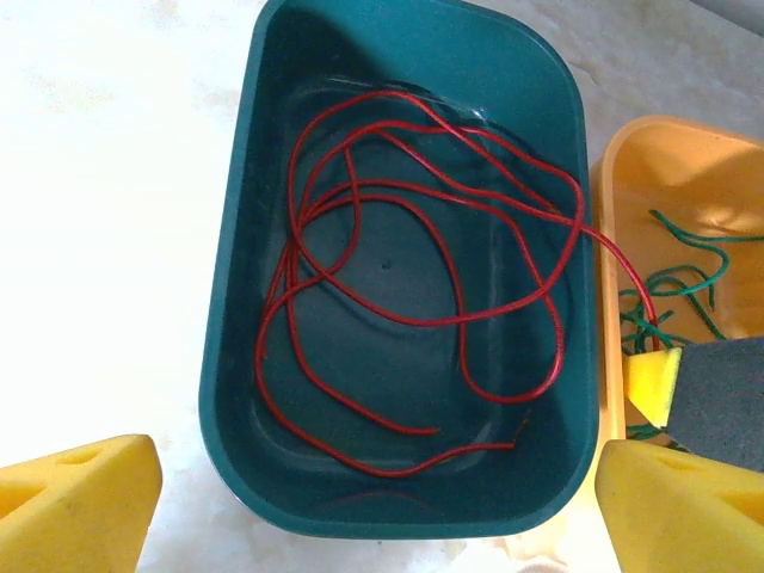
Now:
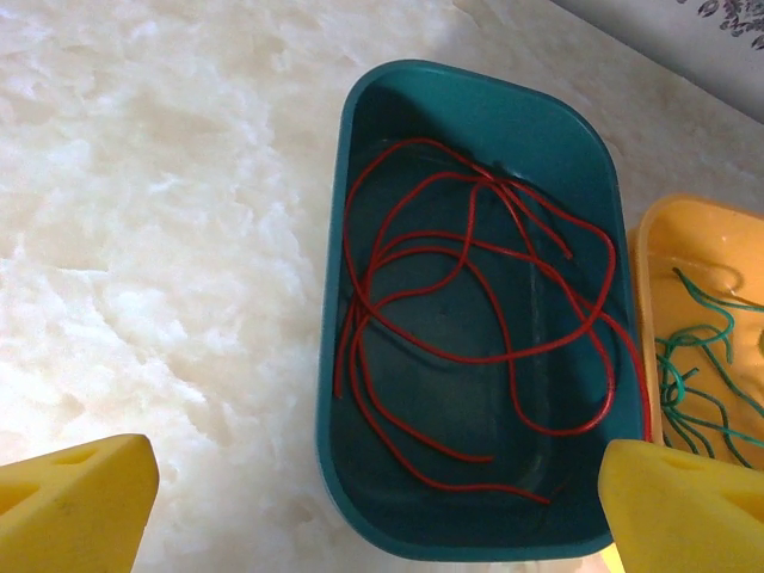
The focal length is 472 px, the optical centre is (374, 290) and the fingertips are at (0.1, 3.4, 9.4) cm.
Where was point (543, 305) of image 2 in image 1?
[502, 258]
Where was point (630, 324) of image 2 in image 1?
[588, 281]
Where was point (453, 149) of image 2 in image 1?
[391, 84]
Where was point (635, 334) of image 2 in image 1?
[594, 291]
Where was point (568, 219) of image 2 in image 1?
[528, 159]
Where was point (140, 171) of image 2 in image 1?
[39, 141]
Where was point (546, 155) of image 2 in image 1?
[498, 86]
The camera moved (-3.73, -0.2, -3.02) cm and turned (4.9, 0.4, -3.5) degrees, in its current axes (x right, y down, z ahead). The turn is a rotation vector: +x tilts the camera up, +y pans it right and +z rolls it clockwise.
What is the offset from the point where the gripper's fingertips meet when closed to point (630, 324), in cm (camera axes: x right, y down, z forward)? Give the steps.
Same point in image 1: (588, 281)
Lens distortion: small
Corrected for the turn = (588, 281) rotated by (-4.9, -0.4, 3.5) degrees = (584, 334)
Disparity in x = 584 - 630 = -46 px
Pixels from centre = 584 - 374 = 210 px
Depth = (focal length * move right - pixels from centre * move ahead) / disparity = (472 * (-3.73) - 210 * (-3.02)) / (-46) = (-1760.56 - (-634.2)) / (-46) = -1126.36 / (-46) = 24.5 cm
Right of the camera ~ 13.4 cm
Down from the camera ~ 1.8 cm
From the fingertips = (right, down, depth) - fingertips = (13.4, 1.8, 24.5) - (0.1, 3.4, 9.4) = (13.3, -1.6, 15.1) cm
If I closed now, would that point be between the fingertips? no
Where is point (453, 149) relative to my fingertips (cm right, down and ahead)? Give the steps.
Same point in image 1: (391, 84)
Lens distortion: small
Corrected for the turn = (391, 84) rotated by (-4.9, -0.4, 3.5) degrees = (398, 132)
Disparity in x = 398 - 453 = -55 px
Pixels from centre = 398 - 374 = 24 px
Depth = (focal length * move right - pixels from centre * move ahead) / disparity = (472 * (-3.73) - 24 * (-3.02)) / (-55) = (-1760.56 - (-72.48)) / (-55) = -1688.08 / (-55) = 30.7 cm
Right of the camera = (x - centre x) * depth / focal length = (453 - 374) * 30.7 / 472 = 5.1 cm
Down from the camera = (y - centre y) * depth / focal length = (149 - 290) * 30.7 / 472 = -9.2 cm
From the fingertips = (right, down, depth) - fingertips = (5.1, -9.2, 30.7) - (0.1, 3.4, 9.4) = (5.0, -12.6, 21.3) cm
If I closed now, would that point be between the fingertips? no
